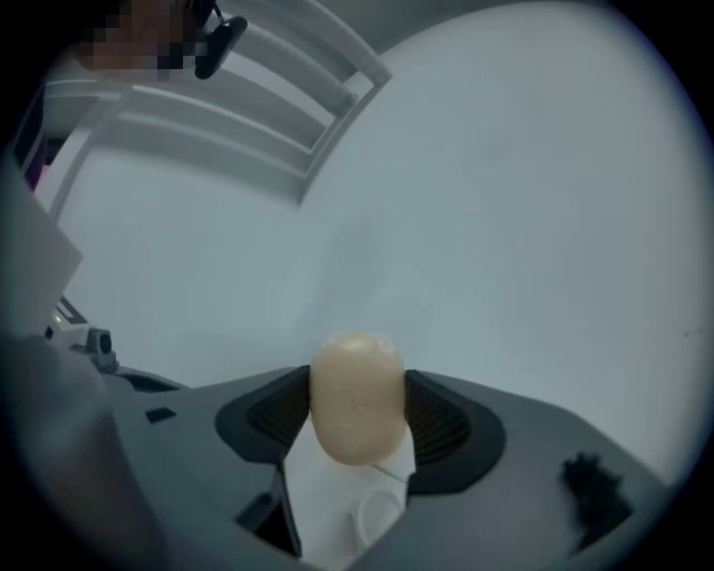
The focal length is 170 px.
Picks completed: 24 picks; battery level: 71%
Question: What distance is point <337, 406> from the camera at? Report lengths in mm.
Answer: roughly 80mm

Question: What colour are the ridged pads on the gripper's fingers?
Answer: Black

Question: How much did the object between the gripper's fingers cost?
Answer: Can't tell from the photo.

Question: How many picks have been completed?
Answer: 24 picks

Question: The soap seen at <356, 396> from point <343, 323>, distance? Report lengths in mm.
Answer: roughly 321mm

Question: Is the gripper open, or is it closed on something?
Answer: The gripper is closed on an object held between its fingers.

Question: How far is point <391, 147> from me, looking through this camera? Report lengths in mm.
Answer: roughly 367mm

